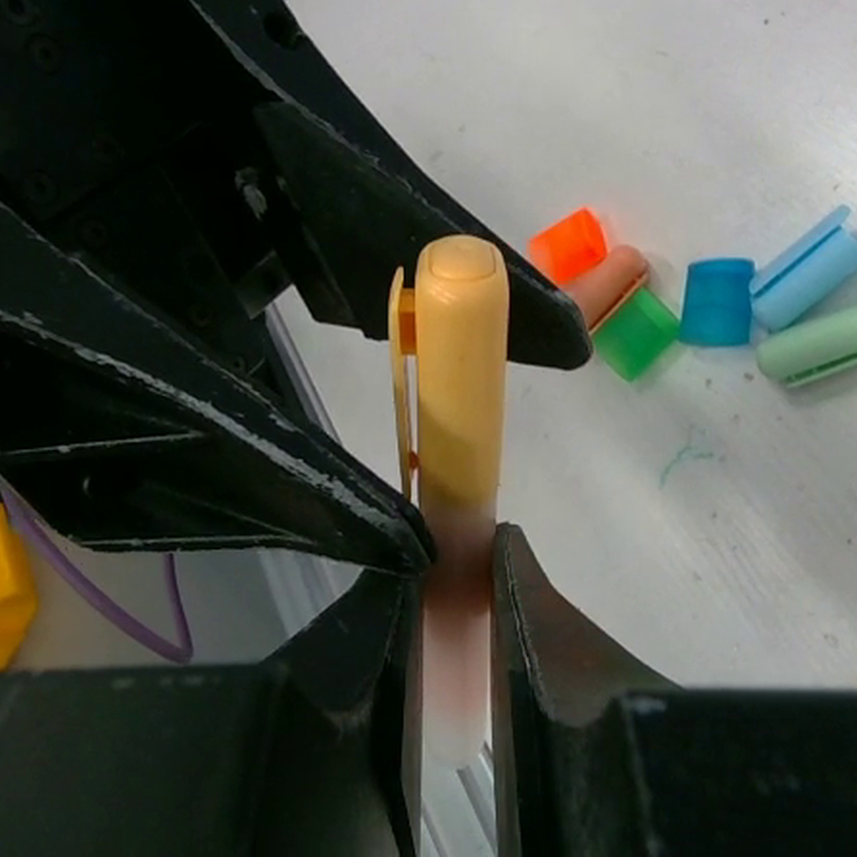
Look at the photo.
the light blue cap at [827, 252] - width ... 2 cm
